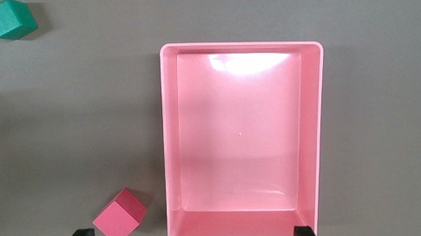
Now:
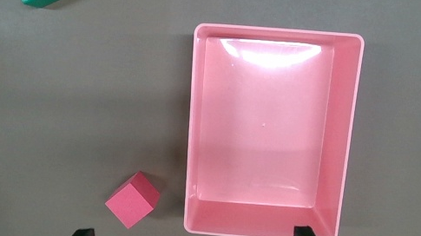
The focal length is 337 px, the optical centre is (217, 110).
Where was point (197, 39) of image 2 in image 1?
[165, 59]
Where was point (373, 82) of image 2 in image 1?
[342, 84]
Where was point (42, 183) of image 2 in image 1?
[33, 207]
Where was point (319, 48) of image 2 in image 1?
[286, 55]
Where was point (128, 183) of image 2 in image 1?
[114, 201]
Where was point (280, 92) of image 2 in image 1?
[253, 101]
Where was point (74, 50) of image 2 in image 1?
[52, 77]
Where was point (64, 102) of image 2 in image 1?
[47, 128]
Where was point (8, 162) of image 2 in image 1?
out of view
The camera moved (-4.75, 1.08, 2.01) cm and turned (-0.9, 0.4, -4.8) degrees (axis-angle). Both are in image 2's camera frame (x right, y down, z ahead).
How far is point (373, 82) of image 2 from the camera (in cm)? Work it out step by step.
Same point in image 1: (342, 84)
Lens distortion: small
Without the rotation = (342, 84) rotated by (0.9, -0.4, 4.8) degrees = (341, 89)
Disparity in x = 341 - 373 = -32 px
Pixels from centre = 341 - 217 = 124 px
Depth = (focal length * move right - pixels from centre * move ahead) / disparity = (337 * (-4.75) - 124 * 2.01) / (-32) = (-1600.75 - 249.24) / (-32) = -1849.99 / (-32) = 57.8 cm
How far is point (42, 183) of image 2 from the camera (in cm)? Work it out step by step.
Same point in image 1: (33, 207)
Lens distortion: small
Without the rotation = (33, 207) rotated by (0.9, -0.4, 4.8) degrees = (23, 186)
Disparity in x = 23 - 42 = -19 px
Pixels from centre = 23 - 217 = -194 px
Depth = (focal length * move right - pixels from centre * move ahead) / disparity = (337 * (-4.75) - (-194) * 2.01) / (-19) = (-1600.75 - (-389.94)) / (-19) = -1210.81 / (-19) = 63.7 cm
